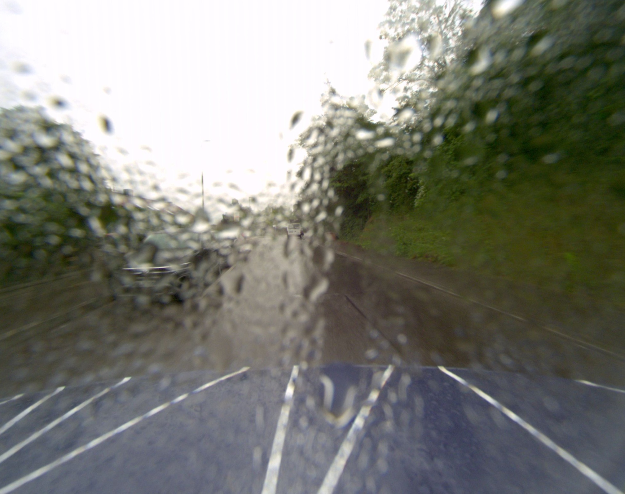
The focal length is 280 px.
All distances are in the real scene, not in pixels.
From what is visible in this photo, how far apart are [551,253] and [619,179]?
164 centimetres

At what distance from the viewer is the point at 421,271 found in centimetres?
861

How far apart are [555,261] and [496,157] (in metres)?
3.38

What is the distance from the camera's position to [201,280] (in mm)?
6568

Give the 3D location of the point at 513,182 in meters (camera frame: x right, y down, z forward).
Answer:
(5.18, -1.69, 7.49)

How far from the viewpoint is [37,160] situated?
605 cm

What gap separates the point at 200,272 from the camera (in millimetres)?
6387

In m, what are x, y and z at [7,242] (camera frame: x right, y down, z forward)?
(-5.74, -0.08, 4.99)

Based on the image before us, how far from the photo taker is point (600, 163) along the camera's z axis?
543 cm

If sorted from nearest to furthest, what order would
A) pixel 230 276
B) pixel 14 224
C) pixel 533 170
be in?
pixel 14 224
pixel 533 170
pixel 230 276

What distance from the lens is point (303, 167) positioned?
23072 millimetres

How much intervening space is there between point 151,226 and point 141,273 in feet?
21.9

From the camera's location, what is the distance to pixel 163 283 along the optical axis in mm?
5413

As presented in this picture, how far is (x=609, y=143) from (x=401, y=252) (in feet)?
22.8

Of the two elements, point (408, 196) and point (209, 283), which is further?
point (408, 196)

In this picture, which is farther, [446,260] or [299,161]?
[299,161]

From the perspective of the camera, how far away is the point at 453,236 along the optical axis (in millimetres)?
8937

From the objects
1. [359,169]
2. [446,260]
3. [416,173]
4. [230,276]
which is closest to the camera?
[446,260]

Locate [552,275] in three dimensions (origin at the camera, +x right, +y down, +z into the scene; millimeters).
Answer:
(4458, 509, 5581)

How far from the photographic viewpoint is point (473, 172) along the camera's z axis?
856cm

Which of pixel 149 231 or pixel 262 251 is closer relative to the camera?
pixel 149 231

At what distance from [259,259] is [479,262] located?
9.74 meters

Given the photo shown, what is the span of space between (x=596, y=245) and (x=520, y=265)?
1541mm
